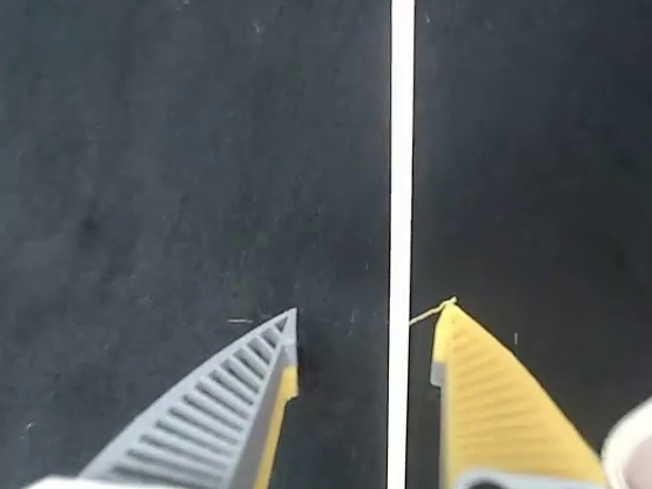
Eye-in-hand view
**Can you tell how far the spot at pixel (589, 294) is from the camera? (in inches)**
6.6 inches

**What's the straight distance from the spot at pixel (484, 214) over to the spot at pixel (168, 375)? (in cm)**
11.0 centimeters

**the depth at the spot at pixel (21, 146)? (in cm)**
15.0 centimeters

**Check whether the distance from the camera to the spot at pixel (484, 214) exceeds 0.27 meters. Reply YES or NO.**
NO

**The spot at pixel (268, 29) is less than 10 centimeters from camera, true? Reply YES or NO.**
NO

